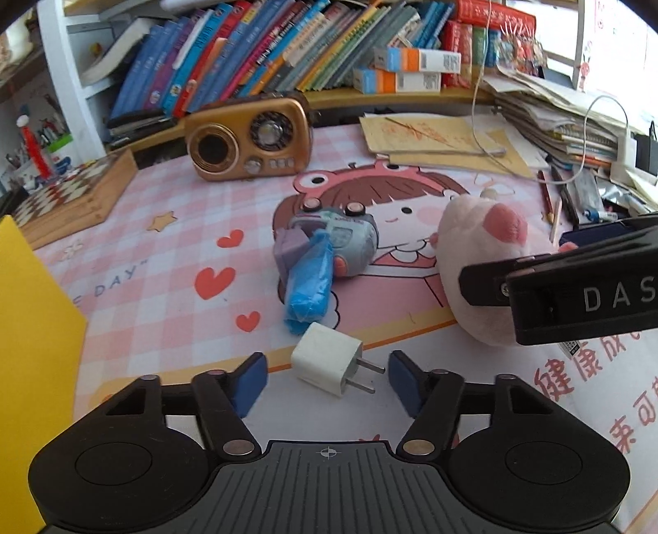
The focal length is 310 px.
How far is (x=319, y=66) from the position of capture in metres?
0.427

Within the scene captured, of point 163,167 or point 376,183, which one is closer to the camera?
point 376,183

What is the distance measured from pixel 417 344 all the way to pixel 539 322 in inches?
4.01

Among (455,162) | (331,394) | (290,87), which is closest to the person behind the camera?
(331,394)

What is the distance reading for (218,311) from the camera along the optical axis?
0.203m

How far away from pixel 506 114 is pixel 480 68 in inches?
6.65

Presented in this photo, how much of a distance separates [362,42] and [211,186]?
362 mm

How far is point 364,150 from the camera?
14.02 inches

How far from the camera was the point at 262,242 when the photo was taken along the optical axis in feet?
0.817

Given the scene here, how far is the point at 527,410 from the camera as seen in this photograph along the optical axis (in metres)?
0.071

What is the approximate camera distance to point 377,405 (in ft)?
0.505

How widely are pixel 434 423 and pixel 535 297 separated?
51 millimetres

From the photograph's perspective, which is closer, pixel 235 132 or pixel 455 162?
pixel 235 132

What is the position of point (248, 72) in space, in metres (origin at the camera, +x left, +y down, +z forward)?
(0.137, -0.352, 0.409)

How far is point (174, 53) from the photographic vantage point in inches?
13.78

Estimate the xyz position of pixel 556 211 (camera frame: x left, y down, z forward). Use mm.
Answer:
(-241, -77, 256)

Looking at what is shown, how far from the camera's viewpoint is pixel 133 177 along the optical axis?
0.384 metres

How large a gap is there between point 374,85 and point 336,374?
0.460m

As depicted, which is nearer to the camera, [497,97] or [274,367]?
[274,367]

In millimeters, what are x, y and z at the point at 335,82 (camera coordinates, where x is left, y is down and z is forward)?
(-9, -349, 449)

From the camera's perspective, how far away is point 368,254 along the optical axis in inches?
7.80

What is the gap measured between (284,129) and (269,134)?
0.016 metres

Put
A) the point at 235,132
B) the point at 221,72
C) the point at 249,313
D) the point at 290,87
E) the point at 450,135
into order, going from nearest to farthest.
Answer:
the point at 249,313 < the point at 235,132 < the point at 450,135 < the point at 221,72 < the point at 290,87
